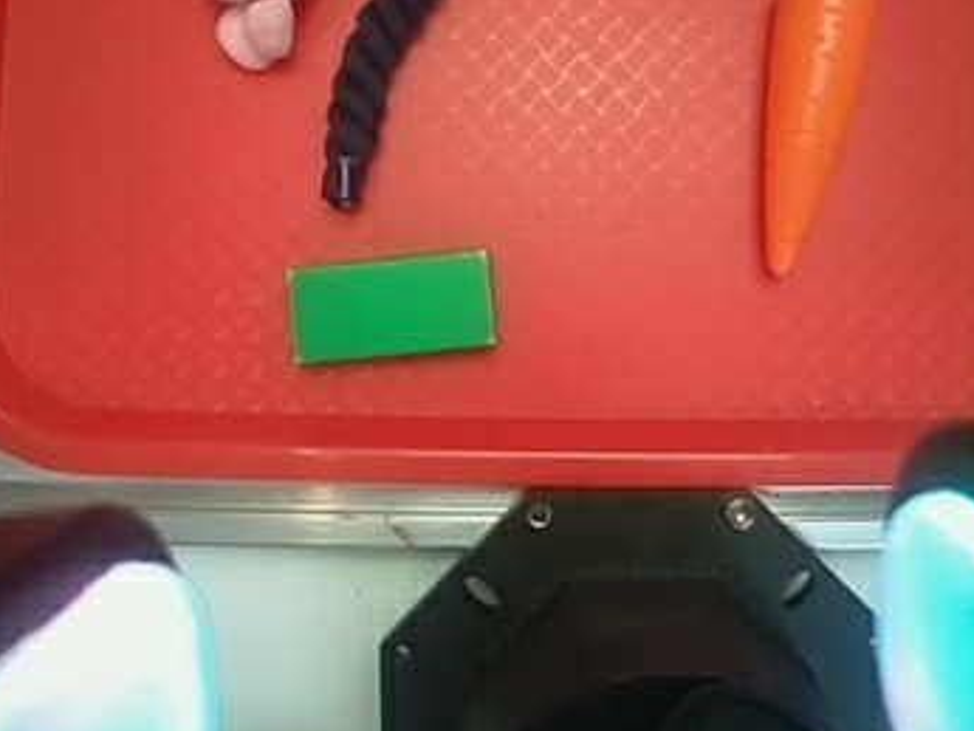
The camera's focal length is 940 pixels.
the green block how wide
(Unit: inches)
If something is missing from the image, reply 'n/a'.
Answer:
1 inch
